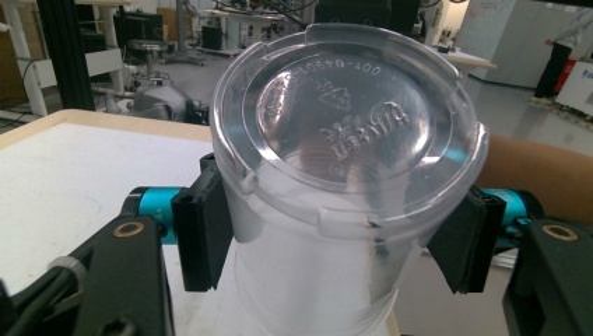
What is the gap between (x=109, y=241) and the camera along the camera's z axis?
6.4 centimetres

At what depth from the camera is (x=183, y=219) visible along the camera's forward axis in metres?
0.076

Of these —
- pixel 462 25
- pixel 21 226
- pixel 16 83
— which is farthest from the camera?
pixel 462 25

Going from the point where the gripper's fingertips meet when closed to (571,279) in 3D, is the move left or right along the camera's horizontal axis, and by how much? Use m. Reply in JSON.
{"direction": "right", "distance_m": 0.040}

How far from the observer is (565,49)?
12.476 feet

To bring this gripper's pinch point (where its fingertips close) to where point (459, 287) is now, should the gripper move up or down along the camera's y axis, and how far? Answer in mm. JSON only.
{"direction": "down", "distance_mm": 28}

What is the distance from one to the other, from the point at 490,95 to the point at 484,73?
40.6 cm

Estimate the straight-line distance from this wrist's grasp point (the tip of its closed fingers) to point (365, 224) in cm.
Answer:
4.8

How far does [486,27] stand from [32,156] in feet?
17.650

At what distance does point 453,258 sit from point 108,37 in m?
3.012

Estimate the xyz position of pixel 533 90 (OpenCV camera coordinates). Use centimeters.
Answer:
(345.5, -113.5, 439.2)

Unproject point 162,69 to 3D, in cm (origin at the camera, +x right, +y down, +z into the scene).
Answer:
(-157.1, -115.9, 354.8)

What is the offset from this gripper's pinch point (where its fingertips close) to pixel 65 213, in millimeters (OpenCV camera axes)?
(-261, 42, 213)

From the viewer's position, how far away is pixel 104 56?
2.256 metres

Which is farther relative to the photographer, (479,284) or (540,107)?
(540,107)

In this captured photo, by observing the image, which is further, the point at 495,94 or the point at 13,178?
the point at 495,94

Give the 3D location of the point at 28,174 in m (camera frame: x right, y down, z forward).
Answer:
(-0.339, 0.008, 0.381)

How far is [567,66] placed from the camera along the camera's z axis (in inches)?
151.35

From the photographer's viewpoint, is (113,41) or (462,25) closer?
(113,41)

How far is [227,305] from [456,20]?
4.849m

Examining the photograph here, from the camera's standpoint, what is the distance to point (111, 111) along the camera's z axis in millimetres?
2109

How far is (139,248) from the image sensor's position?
6.2cm

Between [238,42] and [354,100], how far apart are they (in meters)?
5.478

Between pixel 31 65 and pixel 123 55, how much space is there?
107.7cm

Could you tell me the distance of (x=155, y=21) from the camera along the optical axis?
11.374 feet

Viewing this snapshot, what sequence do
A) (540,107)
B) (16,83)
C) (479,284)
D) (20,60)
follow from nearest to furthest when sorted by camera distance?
(479,284)
(20,60)
(16,83)
(540,107)

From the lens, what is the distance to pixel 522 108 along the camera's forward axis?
3959mm
